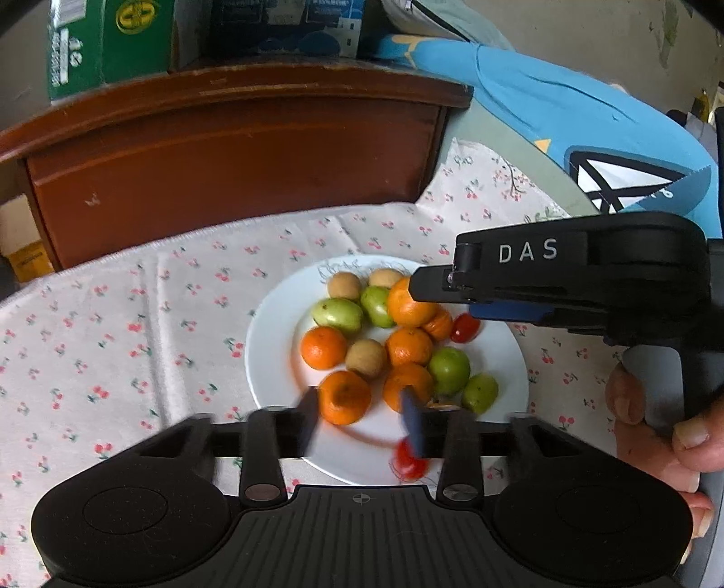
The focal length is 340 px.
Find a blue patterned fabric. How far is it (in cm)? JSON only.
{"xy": [588, 126], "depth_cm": 21.4}
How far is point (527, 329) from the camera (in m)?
0.290
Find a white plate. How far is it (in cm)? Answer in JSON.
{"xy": [271, 343], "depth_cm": 22.3}
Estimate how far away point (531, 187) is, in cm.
28.5
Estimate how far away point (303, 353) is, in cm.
21.5
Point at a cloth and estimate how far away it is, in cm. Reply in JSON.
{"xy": [113, 326], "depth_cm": 22.0}
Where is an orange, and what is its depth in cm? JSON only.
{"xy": [343, 397], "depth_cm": 18.7}
